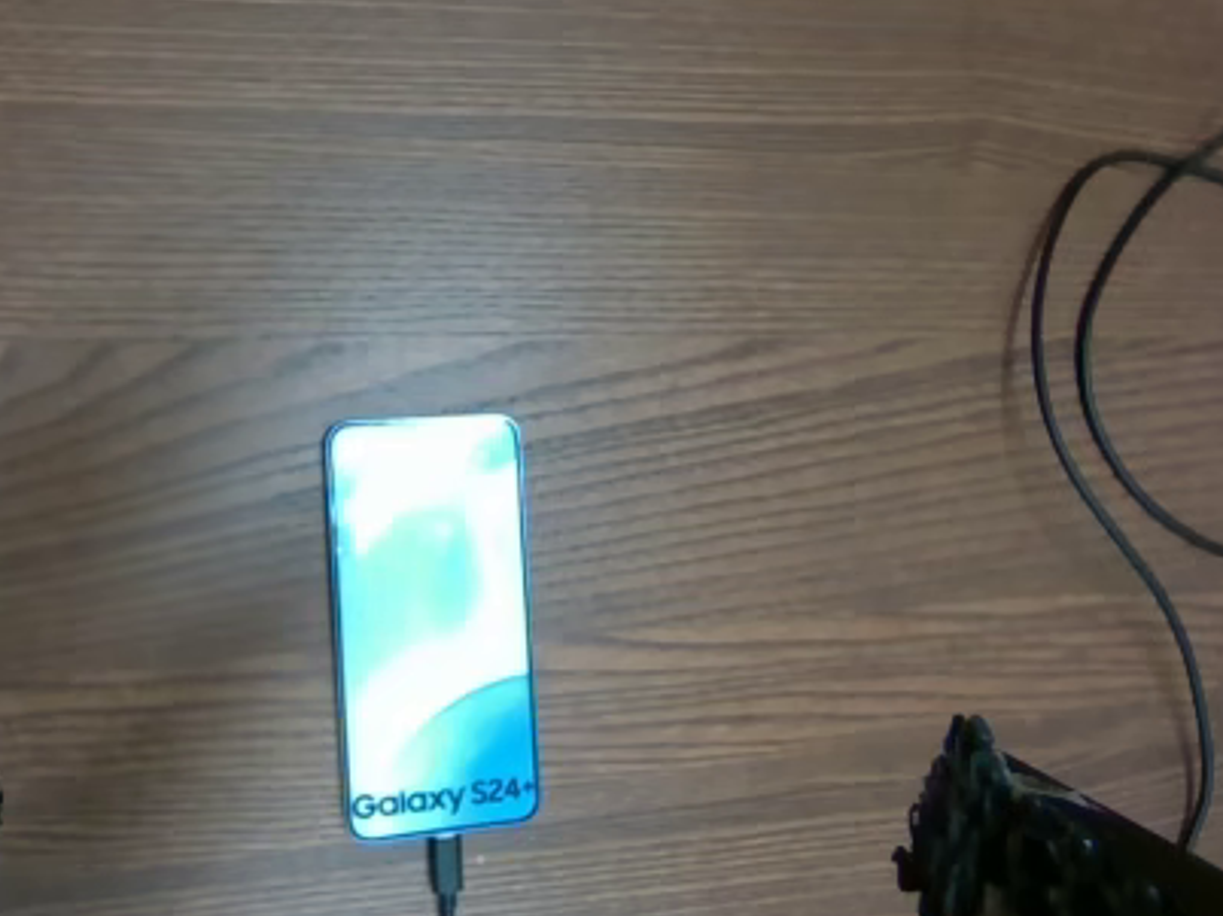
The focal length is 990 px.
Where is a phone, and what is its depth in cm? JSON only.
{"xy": [421, 473], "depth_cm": 37.9}
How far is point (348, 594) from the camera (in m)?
0.371
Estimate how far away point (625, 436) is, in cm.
40.8
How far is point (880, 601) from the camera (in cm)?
43.1
